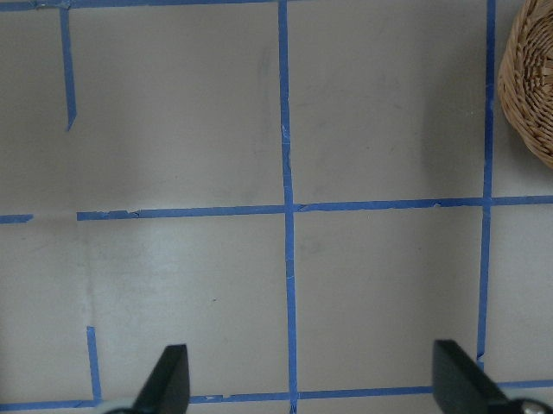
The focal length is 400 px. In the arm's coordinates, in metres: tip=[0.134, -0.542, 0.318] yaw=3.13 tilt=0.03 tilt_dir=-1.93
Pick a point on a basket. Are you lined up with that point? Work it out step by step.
Basket: pixel (529, 26)
Going straight down, the gripper lands at: (286, 238)
Offset right in the image ≈ 0.240 m
Offset up in the image ≈ 0.216 m
Image right, in the arm's axes = (cos(yaw), sin(yaw)) = (cos(3.13), sin(3.13)) = (-1.000, 0.012)
Image up, in the arm's axes = (-sin(yaw), cos(yaw)) = (-0.012, -1.000)
Move = offset right * image right + offset up * image up = 0.240 * (-1.000, 0.012) + 0.216 * (-0.012, -1.000) = (-0.243, -0.213) m
New position = tip + move = (0.134, -0.542) + (-0.243, -0.213) = (-0.109, -0.755) m
Length of the move = sqrt((-0.243)^2 + (-0.213)^2) = 0.323 m
Lined up (within 0.02 m)? 0.323 >= 0.02, so no
